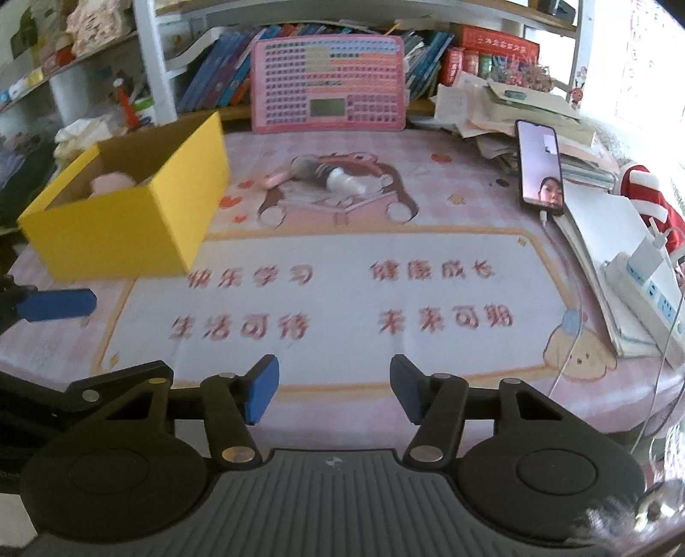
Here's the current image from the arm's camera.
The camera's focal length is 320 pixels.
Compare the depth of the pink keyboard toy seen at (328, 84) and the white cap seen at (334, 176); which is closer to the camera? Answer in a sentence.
Of the pink keyboard toy seen at (328, 84) and the white cap seen at (334, 176), the shallower in depth is the white cap.
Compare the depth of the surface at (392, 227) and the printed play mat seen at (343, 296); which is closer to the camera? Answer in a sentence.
Of the surface at (392, 227) and the printed play mat seen at (343, 296), the shallower in depth is the printed play mat seen at (343, 296).
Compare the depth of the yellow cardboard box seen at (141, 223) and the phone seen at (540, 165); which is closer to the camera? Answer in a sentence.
Of the yellow cardboard box seen at (141, 223) and the phone seen at (540, 165), the shallower in depth is the yellow cardboard box.
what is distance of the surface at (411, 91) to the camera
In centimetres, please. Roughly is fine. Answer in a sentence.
Along the camera's viewing axis, the surface at (411, 91) is 62 cm out.
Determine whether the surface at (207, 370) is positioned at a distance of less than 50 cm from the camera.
Yes.
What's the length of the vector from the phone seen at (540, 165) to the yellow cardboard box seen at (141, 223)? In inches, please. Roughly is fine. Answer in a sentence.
The actual distance between the phone seen at (540, 165) and the yellow cardboard box seen at (141, 223) is close to 21 in.
